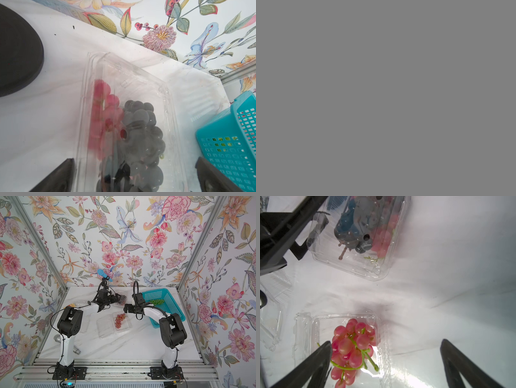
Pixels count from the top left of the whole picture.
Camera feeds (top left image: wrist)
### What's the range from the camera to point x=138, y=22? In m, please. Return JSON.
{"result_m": 0.261}

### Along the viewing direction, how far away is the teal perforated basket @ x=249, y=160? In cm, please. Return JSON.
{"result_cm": 20.2}

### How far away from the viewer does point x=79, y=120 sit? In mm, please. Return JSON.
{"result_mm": 169}

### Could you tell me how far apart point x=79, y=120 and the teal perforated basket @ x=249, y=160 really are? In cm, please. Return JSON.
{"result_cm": 28.5}

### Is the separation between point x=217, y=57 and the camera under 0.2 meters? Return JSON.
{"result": false}

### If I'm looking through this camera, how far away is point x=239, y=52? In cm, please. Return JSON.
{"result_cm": 41.1}

